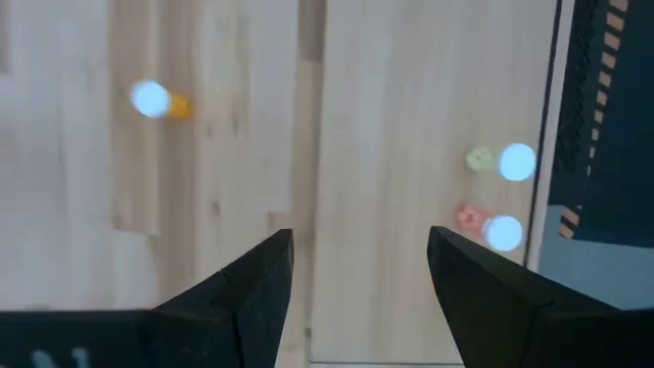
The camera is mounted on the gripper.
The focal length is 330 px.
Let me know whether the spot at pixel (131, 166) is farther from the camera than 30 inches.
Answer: no
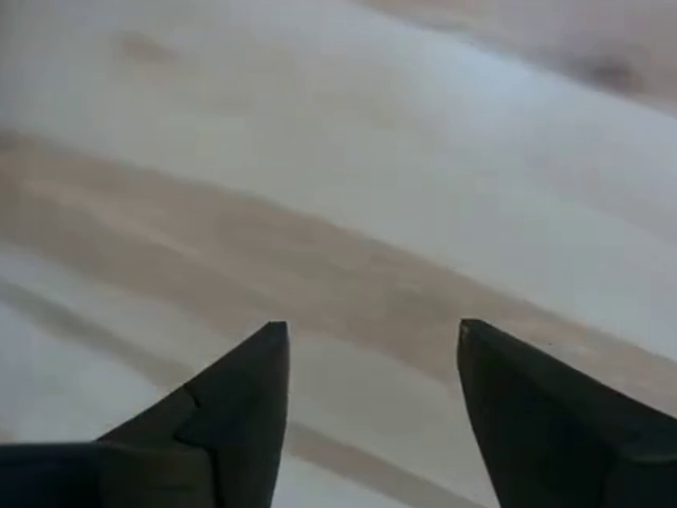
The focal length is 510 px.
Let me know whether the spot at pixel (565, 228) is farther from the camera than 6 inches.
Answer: yes
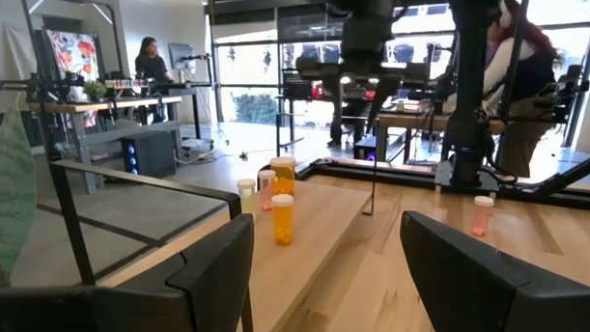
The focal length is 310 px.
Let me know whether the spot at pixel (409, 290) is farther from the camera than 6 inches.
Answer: yes
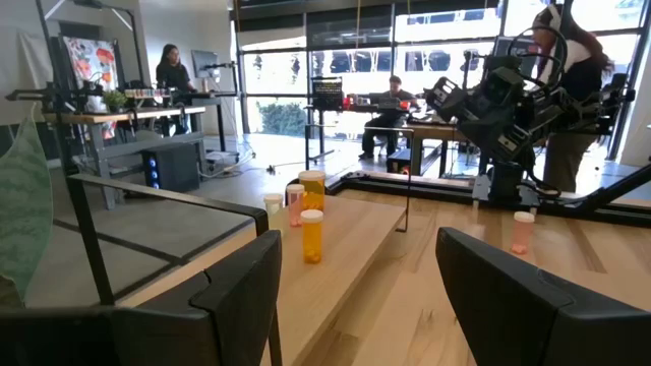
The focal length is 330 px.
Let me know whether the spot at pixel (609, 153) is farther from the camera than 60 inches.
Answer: yes
